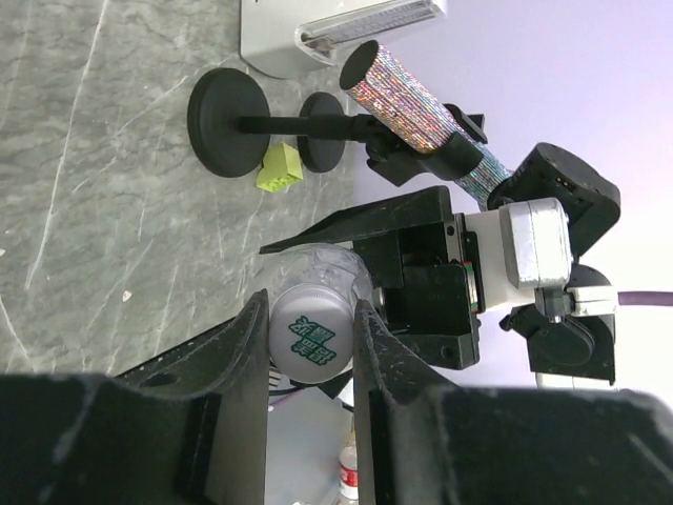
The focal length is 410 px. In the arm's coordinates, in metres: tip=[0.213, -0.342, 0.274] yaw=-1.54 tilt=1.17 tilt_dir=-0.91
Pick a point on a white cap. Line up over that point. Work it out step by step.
White cap: at (311, 316)
Going straight down, the gripper lands: left of the image
Error right in the image ≈ -0.021 m, ignoring height (the point only appears right of the landing spot because of the viewpoint)
Error up in the image ≈ 0.007 m
Image right, in the arm's axes = (cos(yaw), sin(yaw)) = (cos(-1.54), sin(-1.54)) = (0.031, -1.000)
Image up, in the arm's axes = (-sin(yaw), cos(yaw)) = (1.000, 0.031)
Move = error right × image right + error up × image up = -0.021 × (0.031, -1.000) + 0.007 × (1.000, 0.031) = (0.006, 0.021) m
Goal = tip + move = (0.213, -0.342) + (0.006, 0.021) = (0.219, -0.321) m
Length of the move = √(0.006² + 0.021²) = 0.022 m
Lined up already (within 0.02 m)? 0.022 ≥ 0.02, so no
